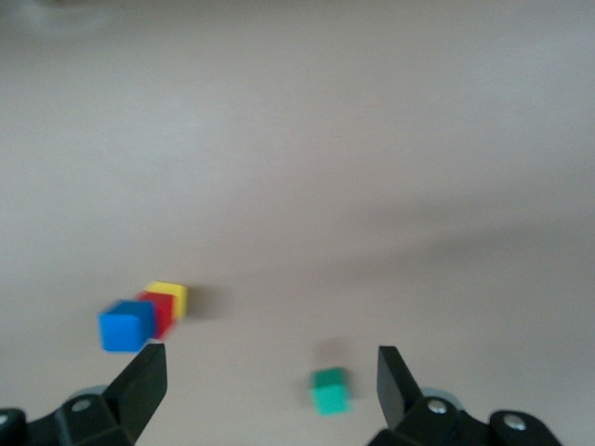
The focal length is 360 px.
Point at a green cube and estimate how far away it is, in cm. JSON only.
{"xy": [329, 390], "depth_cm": 54.9}
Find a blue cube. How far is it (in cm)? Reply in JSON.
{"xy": [126, 324], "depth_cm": 43.4}
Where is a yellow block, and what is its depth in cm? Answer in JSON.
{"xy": [177, 290], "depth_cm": 55.9}
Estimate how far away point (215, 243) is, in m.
0.564
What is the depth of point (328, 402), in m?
0.551
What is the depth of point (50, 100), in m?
0.535
